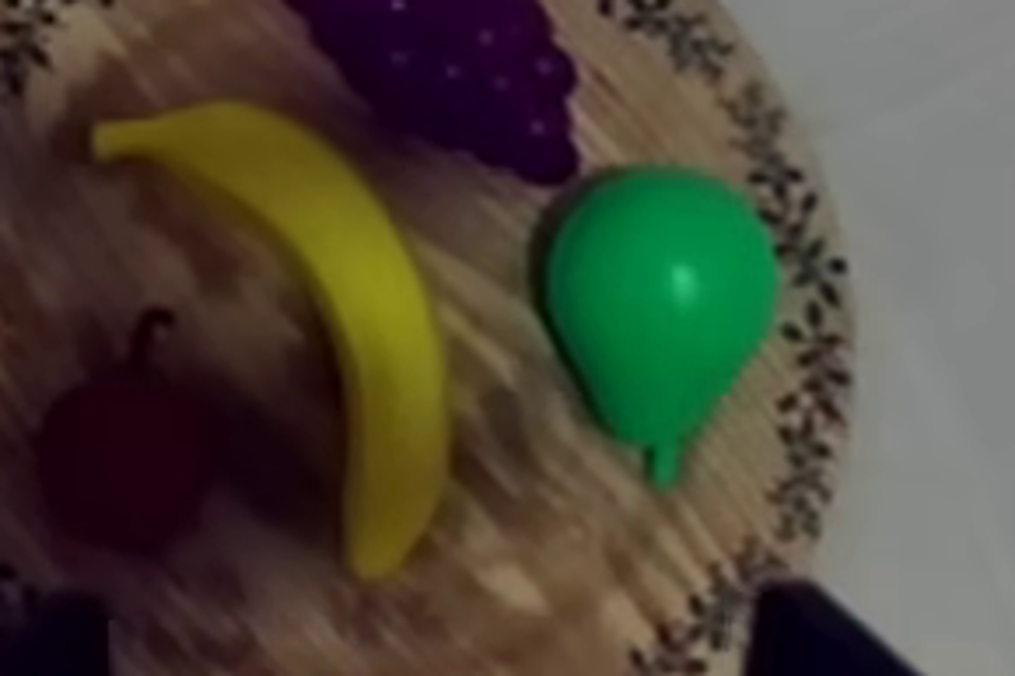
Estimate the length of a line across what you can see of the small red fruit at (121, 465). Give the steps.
Physical size ≈ 5.1 cm
Edges: (59, 528), (195, 392)
Apparent size = sqrt((195 - 59)^2 + (528 - 392)^2) = 192 px
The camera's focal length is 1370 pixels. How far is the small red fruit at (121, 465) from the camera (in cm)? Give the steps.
Depth = focal length * physical size / apparent size = 1370 * 5.1 / 192 = 36.4 cm
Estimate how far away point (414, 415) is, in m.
0.361
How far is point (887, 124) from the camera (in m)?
0.446
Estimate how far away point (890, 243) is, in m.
0.443
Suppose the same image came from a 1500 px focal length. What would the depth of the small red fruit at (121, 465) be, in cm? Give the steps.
Depth = focal length * physical size / apparent size = 1500 * 5.1 / 192 = 39.8 cm
